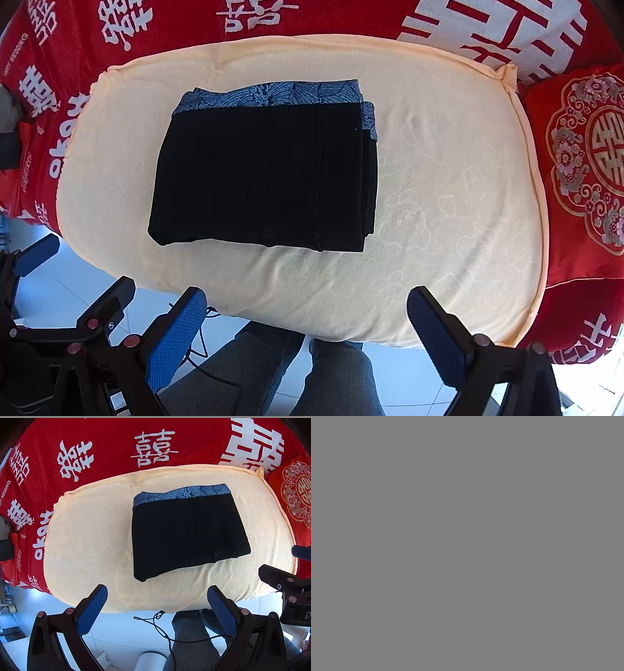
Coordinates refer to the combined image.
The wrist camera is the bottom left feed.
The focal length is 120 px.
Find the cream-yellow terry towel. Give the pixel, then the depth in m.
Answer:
(87, 538), 0.381 m

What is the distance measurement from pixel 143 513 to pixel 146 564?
0.400ft

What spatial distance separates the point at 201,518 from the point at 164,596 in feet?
0.753

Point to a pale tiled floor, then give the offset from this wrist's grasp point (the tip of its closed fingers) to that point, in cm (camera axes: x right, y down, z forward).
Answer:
(120,632), offset (-30.0, 64.7, 68.1)

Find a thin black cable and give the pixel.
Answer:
(161,628)

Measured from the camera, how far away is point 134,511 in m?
0.288

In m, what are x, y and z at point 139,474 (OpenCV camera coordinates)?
(-0.061, -0.290, 0.386)

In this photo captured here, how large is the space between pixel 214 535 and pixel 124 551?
256 mm

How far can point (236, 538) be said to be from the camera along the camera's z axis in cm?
22.9

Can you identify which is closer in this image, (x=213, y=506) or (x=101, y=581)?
(x=213, y=506)

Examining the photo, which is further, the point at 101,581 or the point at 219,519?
the point at 101,581

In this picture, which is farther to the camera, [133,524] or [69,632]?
[133,524]

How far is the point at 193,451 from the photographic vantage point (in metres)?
0.304

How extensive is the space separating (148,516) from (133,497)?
7.02 inches

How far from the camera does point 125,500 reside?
0.398 metres

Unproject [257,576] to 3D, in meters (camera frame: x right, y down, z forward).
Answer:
(0.323, 0.082, 0.277)

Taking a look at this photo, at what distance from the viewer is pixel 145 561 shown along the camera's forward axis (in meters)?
0.266

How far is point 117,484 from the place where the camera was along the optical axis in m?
0.418

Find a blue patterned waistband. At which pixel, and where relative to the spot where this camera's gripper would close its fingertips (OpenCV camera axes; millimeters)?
(187, 493), offset (81, -183, 146)

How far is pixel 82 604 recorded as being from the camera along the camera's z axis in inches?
2.95

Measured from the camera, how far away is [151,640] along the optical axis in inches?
30.76
